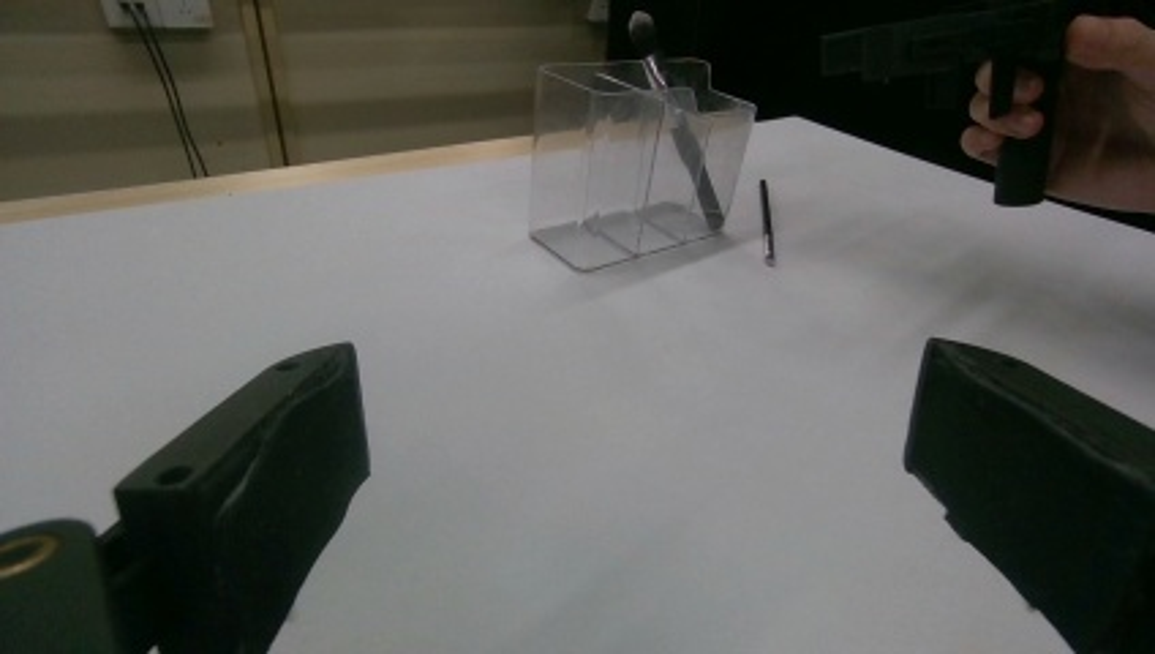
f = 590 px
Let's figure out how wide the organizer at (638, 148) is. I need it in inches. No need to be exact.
5 in

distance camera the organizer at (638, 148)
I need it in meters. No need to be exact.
0.31 m

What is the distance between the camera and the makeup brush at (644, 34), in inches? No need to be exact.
14 in

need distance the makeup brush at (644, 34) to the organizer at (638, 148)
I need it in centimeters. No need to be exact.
9 cm

